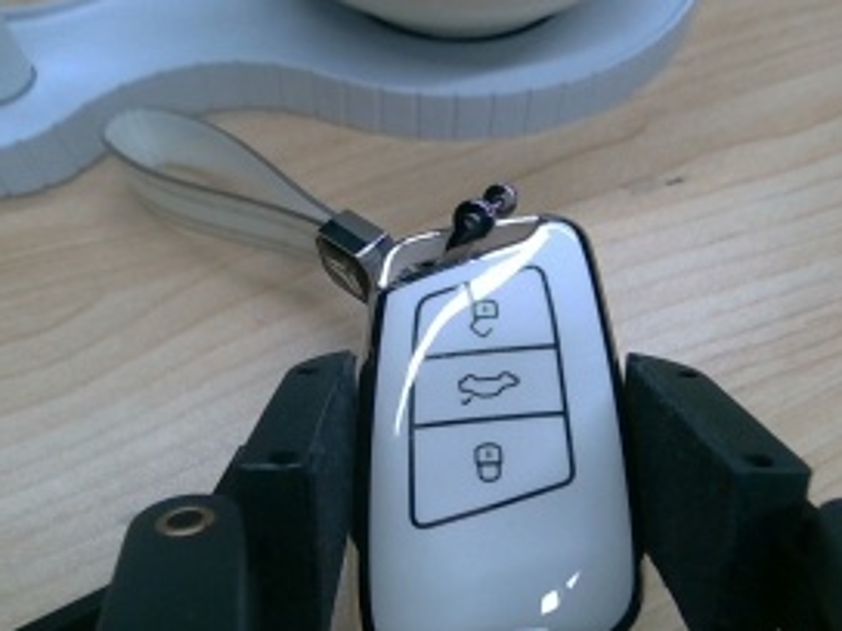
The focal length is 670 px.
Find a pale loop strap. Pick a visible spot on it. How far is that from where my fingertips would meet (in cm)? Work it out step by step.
Where the fingertips would meet: pixel (481, 413), depth ≈ 11.4 cm
Pale loop strap: pixel (202, 177), depth ≈ 17.1 cm
Ahead = object depth − fingertip depth = 17.1 − 11.4 = 5.7 cm
Right of the fingertips ≈ -6.6 cm
Down from the fingertips ≈ -5.6 cm
Distance = √(ahead² + right² + down²) = √(5.7² + (-6.6)² + (-5.6)²) = 10.4 cm
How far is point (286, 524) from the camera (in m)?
0.074
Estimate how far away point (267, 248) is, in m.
0.170
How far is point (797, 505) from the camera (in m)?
0.069
